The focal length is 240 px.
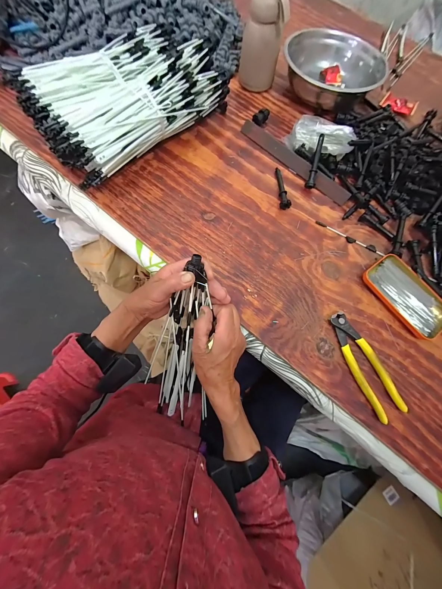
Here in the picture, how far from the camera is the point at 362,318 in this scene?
1.297ft

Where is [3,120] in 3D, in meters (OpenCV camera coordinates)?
(-0.458, -0.366, 0.495)

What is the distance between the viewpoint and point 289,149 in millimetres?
491

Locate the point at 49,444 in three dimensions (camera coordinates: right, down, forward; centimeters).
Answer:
(-19.2, 16.8, 26.3)

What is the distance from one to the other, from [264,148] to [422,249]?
0.37 m

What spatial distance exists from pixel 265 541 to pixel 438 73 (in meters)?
1.12

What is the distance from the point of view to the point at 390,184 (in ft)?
1.48

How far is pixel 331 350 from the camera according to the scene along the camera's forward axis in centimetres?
38.1

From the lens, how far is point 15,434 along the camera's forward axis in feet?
0.76

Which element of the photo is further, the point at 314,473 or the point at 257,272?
the point at 314,473

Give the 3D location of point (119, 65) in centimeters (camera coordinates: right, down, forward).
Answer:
(-18.8, -42.5, 43.6)

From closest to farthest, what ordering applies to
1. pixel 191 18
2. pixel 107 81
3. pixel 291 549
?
pixel 291 549 < pixel 107 81 < pixel 191 18

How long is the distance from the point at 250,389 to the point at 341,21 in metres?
1.08

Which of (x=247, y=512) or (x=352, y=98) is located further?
(x=352, y=98)

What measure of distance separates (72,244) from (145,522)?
2.860 feet

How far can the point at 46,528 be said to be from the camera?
14.8cm

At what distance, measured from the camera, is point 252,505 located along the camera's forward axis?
0.32 meters

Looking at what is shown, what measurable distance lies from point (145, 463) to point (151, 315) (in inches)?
7.55

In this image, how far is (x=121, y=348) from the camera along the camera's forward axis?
1.251ft

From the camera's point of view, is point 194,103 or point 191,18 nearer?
point 194,103

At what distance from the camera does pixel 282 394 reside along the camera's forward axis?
58.8cm

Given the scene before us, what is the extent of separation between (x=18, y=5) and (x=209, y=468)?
42.72 inches

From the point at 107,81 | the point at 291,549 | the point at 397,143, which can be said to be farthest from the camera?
the point at 397,143
